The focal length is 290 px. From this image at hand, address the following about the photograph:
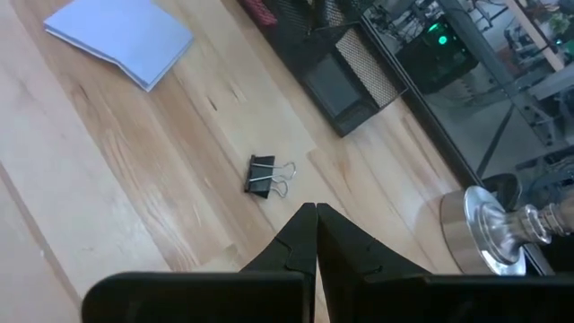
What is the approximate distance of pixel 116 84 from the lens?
20.6 centimetres

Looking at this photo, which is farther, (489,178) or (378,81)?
(489,178)

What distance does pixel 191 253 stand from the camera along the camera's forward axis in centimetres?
18.8

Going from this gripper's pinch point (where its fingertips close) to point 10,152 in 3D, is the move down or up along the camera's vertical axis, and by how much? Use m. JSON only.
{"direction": "up", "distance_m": 0.024}

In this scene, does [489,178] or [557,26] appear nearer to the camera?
[489,178]

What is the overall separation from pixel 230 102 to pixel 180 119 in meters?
0.05

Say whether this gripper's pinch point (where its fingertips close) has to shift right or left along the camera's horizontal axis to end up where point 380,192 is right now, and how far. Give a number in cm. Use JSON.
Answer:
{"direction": "right", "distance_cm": 9.2}

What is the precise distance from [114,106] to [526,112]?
5.21m

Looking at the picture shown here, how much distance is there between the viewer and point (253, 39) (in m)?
0.31

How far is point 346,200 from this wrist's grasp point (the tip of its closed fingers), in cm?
18.5

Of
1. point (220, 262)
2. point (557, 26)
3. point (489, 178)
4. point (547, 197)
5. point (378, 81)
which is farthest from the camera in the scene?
point (547, 197)

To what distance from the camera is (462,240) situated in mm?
341

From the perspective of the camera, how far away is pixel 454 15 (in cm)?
228.1

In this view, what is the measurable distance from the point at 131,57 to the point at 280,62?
0.15m

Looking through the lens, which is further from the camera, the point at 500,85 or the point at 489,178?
the point at 500,85

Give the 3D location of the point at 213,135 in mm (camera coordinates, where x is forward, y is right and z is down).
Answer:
(234, -60, -22)

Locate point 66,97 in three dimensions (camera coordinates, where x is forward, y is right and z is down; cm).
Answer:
(18.5, -14.2, -4.2)

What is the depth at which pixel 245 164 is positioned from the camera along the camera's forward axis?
0.784 feet

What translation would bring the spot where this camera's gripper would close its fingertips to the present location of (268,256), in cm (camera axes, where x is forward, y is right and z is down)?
(-4.4, -1.5, 0.2)

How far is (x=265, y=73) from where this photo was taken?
0.981ft

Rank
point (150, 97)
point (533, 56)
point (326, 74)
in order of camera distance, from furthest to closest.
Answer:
point (533, 56) → point (326, 74) → point (150, 97)

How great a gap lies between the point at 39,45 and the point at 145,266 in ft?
0.53

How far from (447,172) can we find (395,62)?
182mm

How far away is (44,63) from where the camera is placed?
18.6cm

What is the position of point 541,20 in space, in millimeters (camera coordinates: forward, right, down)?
(2194, 1924, -1086)

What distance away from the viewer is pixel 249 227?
21.8 centimetres
